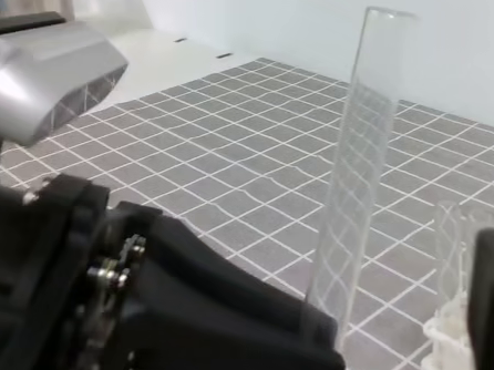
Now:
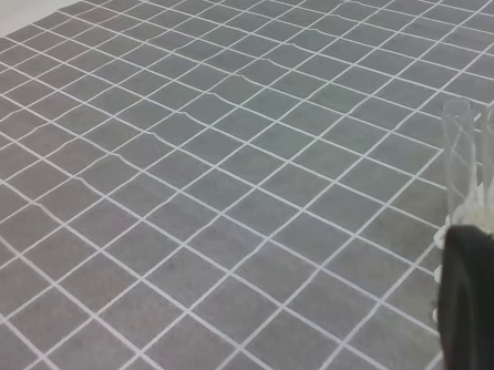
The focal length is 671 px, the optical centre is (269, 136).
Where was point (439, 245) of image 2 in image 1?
[431, 345]
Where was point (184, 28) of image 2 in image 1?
[224, 132]
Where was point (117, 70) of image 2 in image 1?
[160, 161]
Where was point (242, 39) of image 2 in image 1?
[274, 147]
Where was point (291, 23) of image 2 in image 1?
[321, 139]
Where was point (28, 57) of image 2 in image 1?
[83, 141]
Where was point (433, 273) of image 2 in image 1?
[422, 368]
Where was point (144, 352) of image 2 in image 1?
out of view
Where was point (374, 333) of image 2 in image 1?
out of view
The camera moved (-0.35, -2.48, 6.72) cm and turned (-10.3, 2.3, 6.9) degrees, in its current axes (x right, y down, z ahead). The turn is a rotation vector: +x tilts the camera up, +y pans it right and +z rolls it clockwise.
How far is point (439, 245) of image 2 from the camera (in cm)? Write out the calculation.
Match in image 1: (431, 345)
Lens distortion: small
Without the rotation = (431, 345) rotated by (10.3, -2.3, -6.9) degrees = (413, 199)
Parallax in y = 199 − 245 = -46 px
Pixels from centre = 199 − 136 = 63 px
Depth = (focal length × move down − pixels from centre × move ahead) / parallax = (671 × (-2.48) − 63 × 6.72) / (-46) = (-1664.08 − 423.36) / (-46) = -2087.44 / (-46) = 45.4 cm
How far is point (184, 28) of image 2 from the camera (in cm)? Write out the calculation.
Match in image 1: (224, 132)
Lens distortion: small
Without the rotation = (224, 132) rotated by (10.3, -2.3, -6.9) degrees = (188, 17)
Parallax in y = 17 − 28 = -11 px
Pixels from centre = 17 − 136 = -119 px
Depth = (focal length × move down − pixels from centre × move ahead) / parallax = (671 × (-2.48) − (-119) × 6.72) / (-11) = (-1664.08 − (-799.68)) / (-11) = -864.4 / (-11) = 78.6 cm
